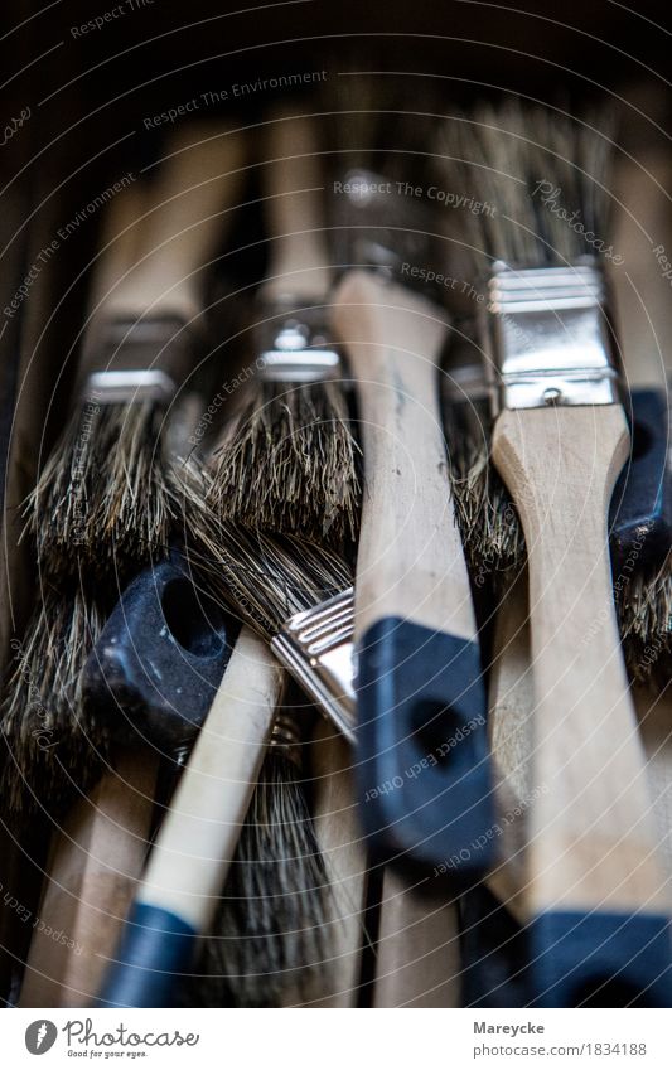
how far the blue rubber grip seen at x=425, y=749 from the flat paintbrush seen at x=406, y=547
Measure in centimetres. Roughly 4.2 centimeters.
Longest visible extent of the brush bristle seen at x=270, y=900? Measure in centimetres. Roughly 4.9 centimeters.
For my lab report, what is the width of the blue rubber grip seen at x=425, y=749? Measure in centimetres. Roughly 2.5 centimeters.
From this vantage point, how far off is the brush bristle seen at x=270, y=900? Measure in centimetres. Roughly 29.9 centimeters.
